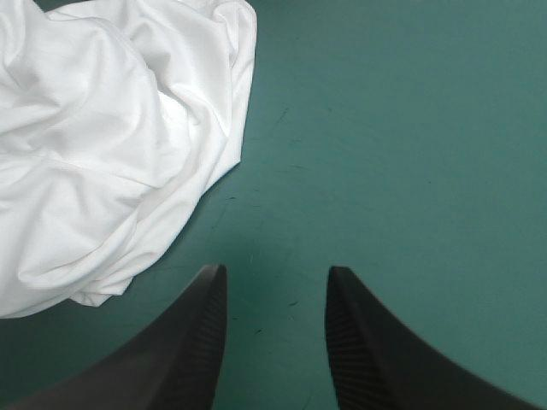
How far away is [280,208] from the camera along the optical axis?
32.5 cm

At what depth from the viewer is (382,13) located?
1.178 feet

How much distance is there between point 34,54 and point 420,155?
0.281 metres

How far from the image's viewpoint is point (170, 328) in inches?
3.31

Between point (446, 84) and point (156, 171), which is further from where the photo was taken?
point (446, 84)

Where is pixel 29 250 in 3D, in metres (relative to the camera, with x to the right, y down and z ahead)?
(-0.151, 0.041, 0.264)

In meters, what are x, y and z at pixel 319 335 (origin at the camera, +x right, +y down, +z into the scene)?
(0.034, 0.111, 0.313)

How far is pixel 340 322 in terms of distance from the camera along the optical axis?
0.102 m

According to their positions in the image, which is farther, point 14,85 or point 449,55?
point 449,55

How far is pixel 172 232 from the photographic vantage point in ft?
0.980

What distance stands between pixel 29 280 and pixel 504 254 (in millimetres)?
340

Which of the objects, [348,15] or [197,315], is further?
[348,15]

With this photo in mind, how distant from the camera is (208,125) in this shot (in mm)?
317

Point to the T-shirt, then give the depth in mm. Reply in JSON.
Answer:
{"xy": [103, 145], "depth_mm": 281}

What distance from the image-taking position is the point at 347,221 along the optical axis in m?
0.328

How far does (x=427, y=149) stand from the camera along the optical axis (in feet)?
1.128

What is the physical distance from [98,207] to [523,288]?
1.055 feet

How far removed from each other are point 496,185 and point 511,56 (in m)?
0.114
